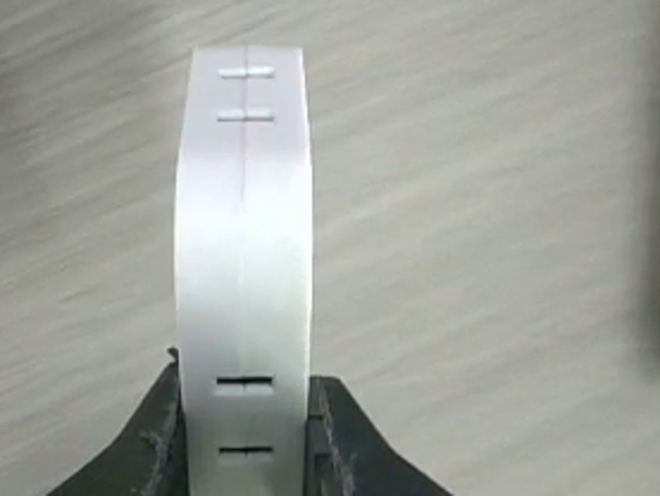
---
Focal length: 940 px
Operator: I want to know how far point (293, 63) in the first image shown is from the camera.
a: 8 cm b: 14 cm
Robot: b
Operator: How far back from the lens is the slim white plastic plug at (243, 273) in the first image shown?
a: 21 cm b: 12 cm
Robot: b
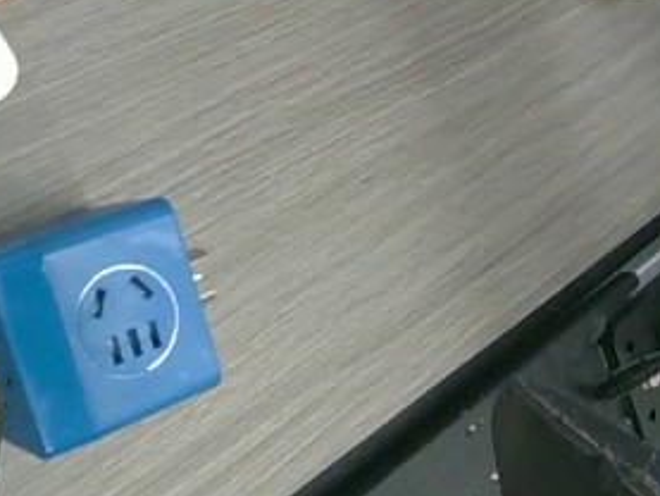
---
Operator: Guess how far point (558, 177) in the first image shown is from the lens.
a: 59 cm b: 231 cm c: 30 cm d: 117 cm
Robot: c
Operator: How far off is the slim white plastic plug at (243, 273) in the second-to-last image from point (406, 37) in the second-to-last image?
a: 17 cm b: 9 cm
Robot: a
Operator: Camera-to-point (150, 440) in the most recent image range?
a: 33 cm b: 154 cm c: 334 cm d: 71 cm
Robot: a
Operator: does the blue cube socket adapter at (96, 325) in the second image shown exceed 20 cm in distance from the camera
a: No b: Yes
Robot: b
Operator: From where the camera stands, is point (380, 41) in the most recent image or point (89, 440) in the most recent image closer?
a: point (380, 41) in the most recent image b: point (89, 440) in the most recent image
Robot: b
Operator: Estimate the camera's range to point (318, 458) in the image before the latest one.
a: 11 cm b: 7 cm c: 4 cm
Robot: a
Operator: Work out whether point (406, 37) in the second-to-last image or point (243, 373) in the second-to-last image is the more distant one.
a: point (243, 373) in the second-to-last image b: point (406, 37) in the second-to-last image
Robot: b
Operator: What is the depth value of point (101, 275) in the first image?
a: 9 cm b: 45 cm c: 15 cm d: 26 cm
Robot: d
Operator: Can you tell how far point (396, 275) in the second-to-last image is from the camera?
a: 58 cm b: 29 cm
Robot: b
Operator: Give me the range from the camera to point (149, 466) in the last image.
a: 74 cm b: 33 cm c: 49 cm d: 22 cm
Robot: b
